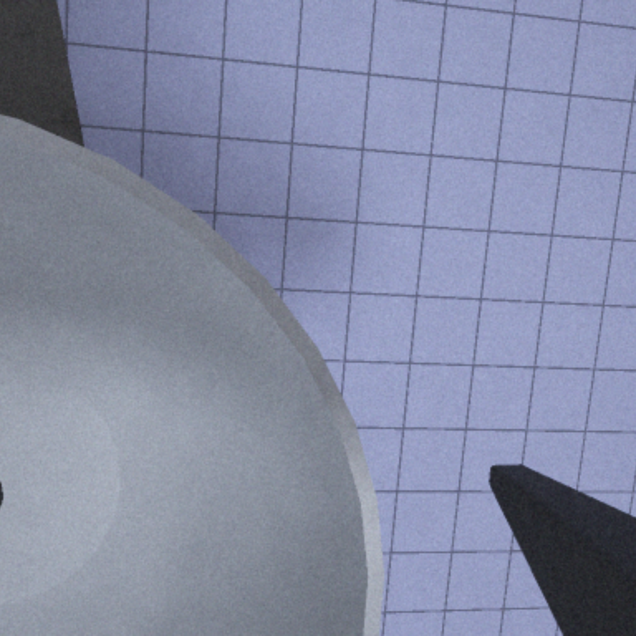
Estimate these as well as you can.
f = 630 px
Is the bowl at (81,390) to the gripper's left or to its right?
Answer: Left.
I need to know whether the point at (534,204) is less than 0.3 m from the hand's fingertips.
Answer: Yes.
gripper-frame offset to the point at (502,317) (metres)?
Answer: Right: 0.074 m, up: 0.004 m, forward: 0.075 m.
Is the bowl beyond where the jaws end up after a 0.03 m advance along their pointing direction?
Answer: Yes.
